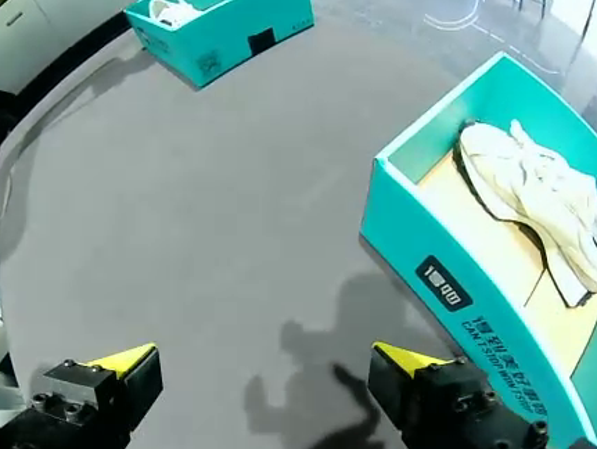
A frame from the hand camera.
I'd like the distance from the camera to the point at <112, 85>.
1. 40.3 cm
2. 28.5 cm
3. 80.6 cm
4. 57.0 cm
4
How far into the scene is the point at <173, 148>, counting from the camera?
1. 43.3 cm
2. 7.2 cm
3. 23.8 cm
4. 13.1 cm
1
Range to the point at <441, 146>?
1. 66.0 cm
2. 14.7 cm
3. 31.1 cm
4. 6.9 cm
3
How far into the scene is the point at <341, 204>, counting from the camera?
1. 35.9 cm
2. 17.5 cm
1
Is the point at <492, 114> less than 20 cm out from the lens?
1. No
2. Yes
1
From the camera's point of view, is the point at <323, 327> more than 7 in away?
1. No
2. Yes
2
